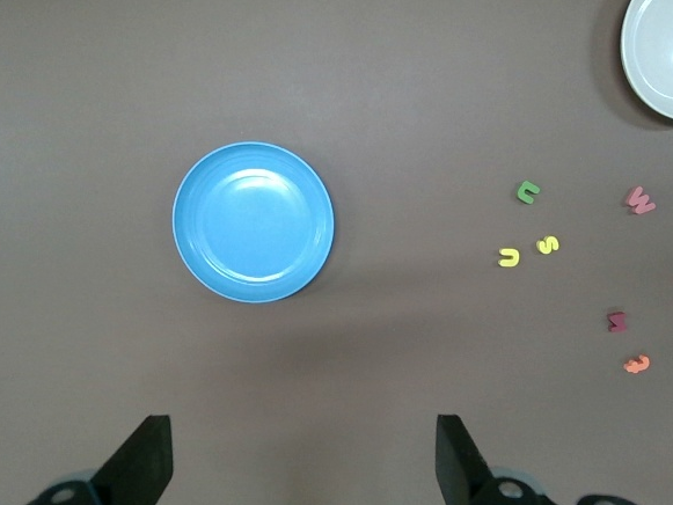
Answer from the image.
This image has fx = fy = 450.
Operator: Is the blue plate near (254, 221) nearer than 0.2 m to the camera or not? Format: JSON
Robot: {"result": false}
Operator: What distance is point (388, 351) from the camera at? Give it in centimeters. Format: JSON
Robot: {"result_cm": 60}
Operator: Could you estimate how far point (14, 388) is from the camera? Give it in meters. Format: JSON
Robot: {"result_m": 0.61}
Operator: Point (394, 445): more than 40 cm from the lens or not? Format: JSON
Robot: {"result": true}
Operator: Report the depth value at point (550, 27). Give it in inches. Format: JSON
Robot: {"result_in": 21}
